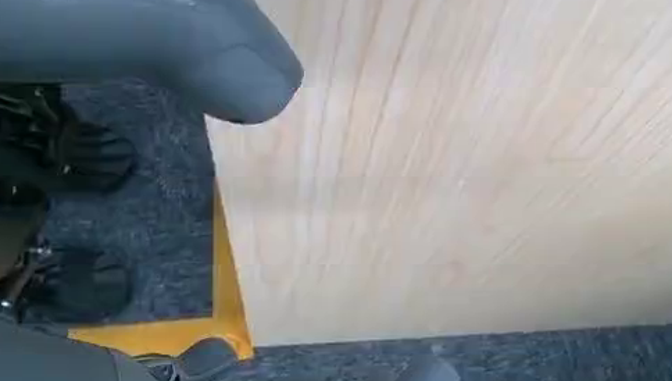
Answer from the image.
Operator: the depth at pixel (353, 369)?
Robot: 742 mm
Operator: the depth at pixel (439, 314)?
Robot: 676 mm
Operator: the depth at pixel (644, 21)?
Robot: 256 mm
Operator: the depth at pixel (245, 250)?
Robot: 450 mm
